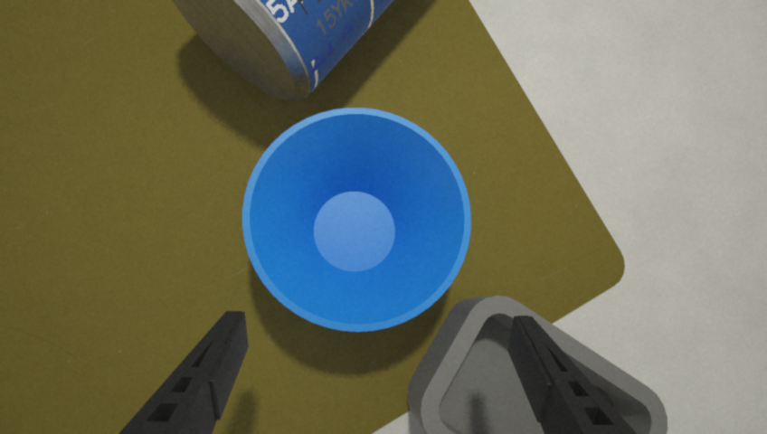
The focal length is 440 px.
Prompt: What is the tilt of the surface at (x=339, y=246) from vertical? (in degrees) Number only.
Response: 90

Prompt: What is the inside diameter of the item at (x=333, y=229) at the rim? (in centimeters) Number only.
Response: 8

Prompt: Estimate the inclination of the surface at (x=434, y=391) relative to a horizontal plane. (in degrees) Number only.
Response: 0

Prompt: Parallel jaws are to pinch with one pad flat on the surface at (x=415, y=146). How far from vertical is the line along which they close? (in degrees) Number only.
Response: 61

